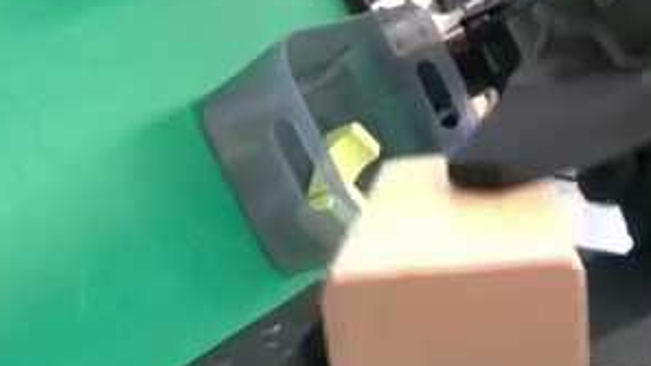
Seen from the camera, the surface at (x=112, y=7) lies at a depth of 416 mm.
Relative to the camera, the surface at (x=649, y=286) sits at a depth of 146 mm.
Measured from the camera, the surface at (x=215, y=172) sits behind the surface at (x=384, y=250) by 346 mm.
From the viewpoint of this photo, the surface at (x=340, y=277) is 82 mm away.
